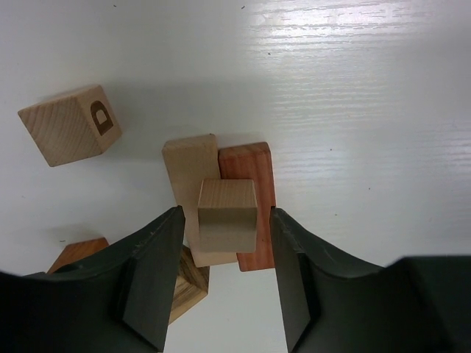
If the light tan wooden block @ column 74, row 126 is tapped gently on its right side as the camera sees it, so it shifts a bit, are the tan cube @ column 228, row 201 and the light tan wooden block @ column 74, row 126 further apart or closer together afterwards?
Options: closer together | further apart
=> further apart
Which way would a fan aimed from the tan cube @ column 228, row 201 at the light tan wooden block @ column 74, row 126 push the air, left or right as seen by the camera?
Options: left | right
=> left
If you slide a sheet of paper down over the printed photo from its top edge, which of the light tan wooden block @ column 74, row 126 or the tan cube @ column 228, row 201 gets hidden first?
Options: the light tan wooden block | the tan cube
=> the light tan wooden block
